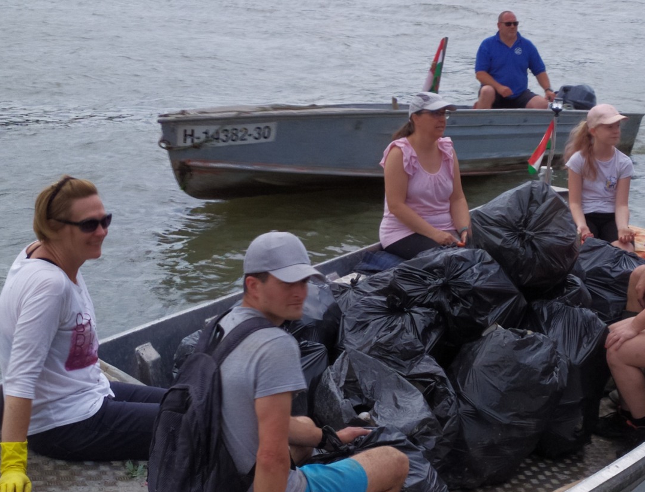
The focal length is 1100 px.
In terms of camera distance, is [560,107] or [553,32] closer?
[560,107]

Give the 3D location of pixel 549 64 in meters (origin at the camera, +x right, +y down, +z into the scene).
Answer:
(4.32, -3.45, 20.69)

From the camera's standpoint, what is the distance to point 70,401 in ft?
13.6

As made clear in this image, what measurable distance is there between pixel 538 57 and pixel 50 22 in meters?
14.0

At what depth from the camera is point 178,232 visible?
9751 mm

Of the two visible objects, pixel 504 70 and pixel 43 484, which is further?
pixel 504 70

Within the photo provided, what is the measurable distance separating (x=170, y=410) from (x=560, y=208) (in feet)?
8.59

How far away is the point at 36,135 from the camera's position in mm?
13090

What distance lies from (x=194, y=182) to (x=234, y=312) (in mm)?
6608

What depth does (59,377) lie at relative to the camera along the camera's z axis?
412 cm

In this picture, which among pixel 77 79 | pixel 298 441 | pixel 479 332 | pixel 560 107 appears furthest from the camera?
pixel 77 79

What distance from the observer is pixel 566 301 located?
17.7ft

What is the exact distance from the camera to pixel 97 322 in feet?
25.4

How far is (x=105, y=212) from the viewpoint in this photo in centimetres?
384

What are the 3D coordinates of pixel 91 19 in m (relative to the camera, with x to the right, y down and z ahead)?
(-4.83, -4.74, 22.96)

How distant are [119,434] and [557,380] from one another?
6.18 ft

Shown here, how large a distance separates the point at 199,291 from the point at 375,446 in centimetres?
436

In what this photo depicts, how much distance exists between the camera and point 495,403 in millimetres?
4692

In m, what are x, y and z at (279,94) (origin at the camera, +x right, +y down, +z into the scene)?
(-0.64, -2.24, 16.23)

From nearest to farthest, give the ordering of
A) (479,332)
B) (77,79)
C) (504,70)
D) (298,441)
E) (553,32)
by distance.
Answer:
(298,441), (479,332), (504,70), (77,79), (553,32)

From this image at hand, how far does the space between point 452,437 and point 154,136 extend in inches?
364

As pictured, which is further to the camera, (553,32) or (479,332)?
(553,32)

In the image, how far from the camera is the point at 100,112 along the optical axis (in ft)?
47.8
